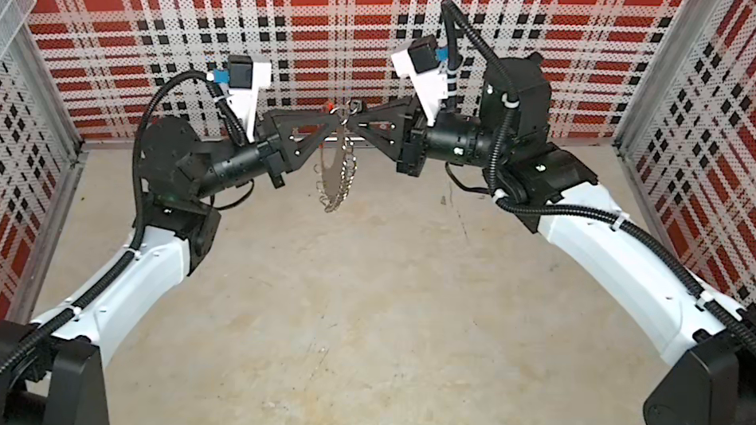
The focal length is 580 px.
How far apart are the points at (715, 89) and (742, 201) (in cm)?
20.3
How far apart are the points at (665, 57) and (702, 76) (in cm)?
8.0
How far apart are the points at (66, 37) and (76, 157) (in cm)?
27.7
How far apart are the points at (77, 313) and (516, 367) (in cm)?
69.3
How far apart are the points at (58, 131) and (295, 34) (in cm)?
54.0
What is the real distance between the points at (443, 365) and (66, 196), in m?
0.813
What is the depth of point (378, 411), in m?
0.882
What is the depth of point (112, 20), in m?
1.065
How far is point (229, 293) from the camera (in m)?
1.010
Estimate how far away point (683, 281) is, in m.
0.492
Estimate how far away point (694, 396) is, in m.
0.456
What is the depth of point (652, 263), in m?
0.507
